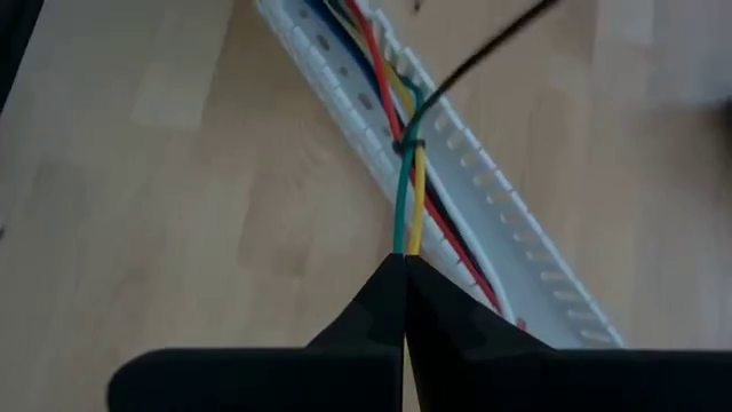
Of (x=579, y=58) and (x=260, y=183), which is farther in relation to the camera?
(x=579, y=58)

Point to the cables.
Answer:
(403, 196)

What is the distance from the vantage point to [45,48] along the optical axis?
238 mm

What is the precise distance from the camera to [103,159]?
0.755 ft

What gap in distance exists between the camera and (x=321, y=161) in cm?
24.0

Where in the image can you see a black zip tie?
(403, 144)

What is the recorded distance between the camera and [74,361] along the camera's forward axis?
0.694ft

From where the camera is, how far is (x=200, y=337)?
0.219 meters

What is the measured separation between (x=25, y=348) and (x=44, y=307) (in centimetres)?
2.4

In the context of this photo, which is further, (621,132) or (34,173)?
(621,132)

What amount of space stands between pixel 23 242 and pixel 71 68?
0.112m

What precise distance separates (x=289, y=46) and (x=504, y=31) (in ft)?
0.495

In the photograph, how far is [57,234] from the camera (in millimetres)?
221

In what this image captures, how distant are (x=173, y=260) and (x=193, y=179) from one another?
0.051 metres

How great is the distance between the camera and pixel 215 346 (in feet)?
0.717

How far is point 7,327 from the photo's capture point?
0.694 feet

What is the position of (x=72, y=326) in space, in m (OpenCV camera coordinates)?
(-0.172, 0.070, 0.214)

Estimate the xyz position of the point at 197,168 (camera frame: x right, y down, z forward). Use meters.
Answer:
(-0.108, -0.023, 0.234)
